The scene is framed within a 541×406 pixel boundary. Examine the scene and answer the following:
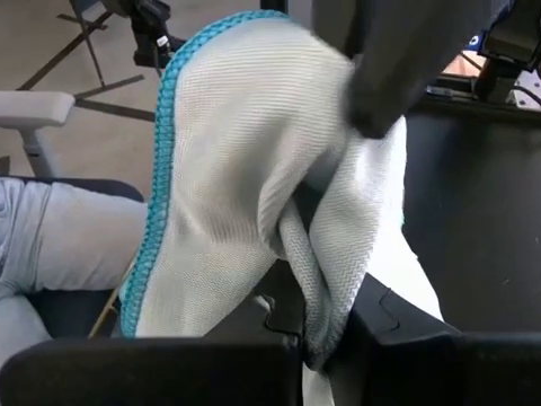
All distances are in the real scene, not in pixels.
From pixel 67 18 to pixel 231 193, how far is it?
10.448 ft

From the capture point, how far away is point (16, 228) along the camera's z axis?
2.296 ft

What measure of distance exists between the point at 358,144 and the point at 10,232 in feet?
2.597

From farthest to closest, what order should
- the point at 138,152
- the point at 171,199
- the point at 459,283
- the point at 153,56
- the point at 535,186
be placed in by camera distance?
the point at 138,152, the point at 153,56, the point at 535,186, the point at 459,283, the point at 171,199

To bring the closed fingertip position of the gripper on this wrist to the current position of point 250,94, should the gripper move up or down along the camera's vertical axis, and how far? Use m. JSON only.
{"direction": "up", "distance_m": 0.043}

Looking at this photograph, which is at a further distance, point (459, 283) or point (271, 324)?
point (459, 283)

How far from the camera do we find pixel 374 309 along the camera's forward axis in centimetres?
6.6

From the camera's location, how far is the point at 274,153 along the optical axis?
3.49 inches

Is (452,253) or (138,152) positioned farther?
(138,152)

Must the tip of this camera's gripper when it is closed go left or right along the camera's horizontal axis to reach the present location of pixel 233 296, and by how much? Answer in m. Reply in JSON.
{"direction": "left", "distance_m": 0.025}

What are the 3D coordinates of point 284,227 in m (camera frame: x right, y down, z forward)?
(0.004, 0.006, 0.090)

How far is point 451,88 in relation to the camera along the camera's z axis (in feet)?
2.037

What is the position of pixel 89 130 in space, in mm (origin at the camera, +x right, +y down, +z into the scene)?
(-861, -347, 1765)

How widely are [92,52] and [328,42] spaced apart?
2.526 metres

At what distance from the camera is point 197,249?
112mm

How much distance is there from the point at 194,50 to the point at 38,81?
2.513m

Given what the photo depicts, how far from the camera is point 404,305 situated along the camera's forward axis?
68mm

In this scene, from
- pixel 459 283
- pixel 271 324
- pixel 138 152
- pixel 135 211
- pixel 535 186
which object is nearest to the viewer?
pixel 271 324

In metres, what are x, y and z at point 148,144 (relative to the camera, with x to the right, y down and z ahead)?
(-0.555, -0.264, 1.682)

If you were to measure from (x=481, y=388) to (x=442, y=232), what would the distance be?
47.4 centimetres

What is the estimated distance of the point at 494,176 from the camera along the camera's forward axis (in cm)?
51.6

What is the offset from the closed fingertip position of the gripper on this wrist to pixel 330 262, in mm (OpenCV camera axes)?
(-1, -5, -27)

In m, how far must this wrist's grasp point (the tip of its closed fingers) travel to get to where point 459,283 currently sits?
0.382

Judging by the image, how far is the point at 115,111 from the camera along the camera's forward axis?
1851 millimetres

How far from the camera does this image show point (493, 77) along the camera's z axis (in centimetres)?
55.6

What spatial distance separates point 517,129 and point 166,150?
2.105 ft

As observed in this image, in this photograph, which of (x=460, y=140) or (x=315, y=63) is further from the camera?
(x=460, y=140)
